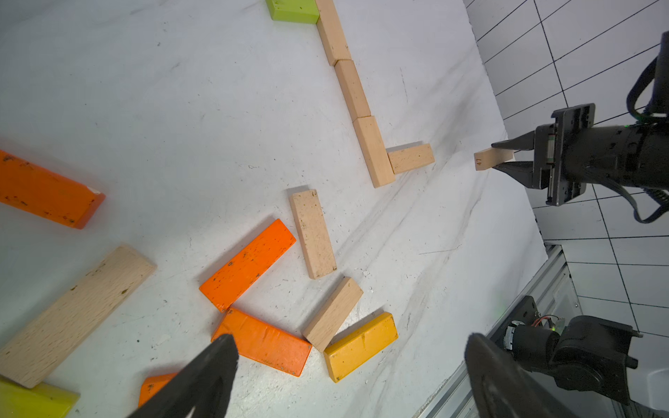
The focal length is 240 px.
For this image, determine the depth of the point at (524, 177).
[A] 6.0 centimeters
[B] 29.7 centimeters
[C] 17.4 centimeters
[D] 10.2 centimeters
B
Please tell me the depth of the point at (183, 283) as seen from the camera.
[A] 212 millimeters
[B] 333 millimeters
A
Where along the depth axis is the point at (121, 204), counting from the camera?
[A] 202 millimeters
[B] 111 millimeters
A
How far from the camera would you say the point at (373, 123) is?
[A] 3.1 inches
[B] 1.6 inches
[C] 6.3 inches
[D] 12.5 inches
D
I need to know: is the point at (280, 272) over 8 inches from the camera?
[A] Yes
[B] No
A
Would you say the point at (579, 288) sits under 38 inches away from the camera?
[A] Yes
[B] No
A
